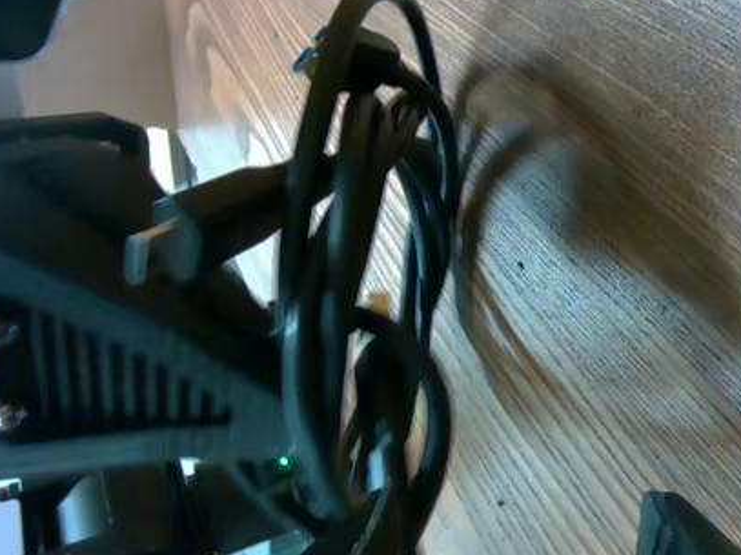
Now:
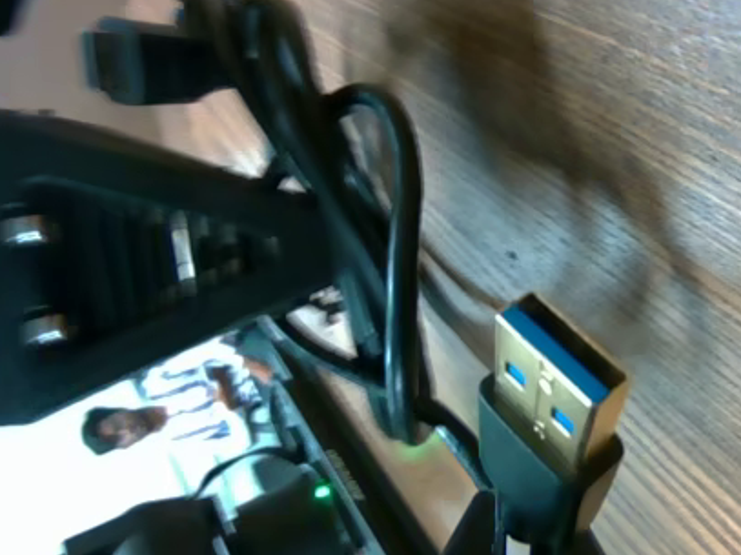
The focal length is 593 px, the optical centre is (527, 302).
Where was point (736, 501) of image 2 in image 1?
hidden
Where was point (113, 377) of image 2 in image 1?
moved
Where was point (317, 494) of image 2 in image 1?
[281, 461]
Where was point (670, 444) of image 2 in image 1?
[637, 455]
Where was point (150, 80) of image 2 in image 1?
moved
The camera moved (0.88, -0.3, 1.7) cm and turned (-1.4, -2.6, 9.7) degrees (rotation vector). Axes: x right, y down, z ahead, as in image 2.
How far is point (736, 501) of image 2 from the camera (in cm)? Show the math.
Match in image 1: hidden, so can't triangulate
Estimated depth ~ 13.1 cm
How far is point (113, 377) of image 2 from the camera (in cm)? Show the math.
Match in image 1: it moved, so can't triangulate
Estimated depth ~ 12.7 cm
